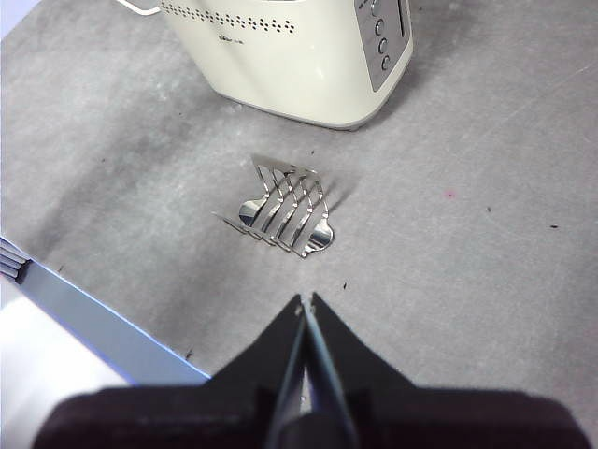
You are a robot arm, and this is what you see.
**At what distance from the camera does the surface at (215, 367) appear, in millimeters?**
The camera is 389 mm from the surface at (215, 367).

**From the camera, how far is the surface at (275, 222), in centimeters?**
Close to 44.4 cm.

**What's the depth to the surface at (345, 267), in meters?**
Looks like 0.397 m.

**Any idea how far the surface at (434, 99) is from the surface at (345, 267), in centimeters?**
Somewhere around 21.2 cm.

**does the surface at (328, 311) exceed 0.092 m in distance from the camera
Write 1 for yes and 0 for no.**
1

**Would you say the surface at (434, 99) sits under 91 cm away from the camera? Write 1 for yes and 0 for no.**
1

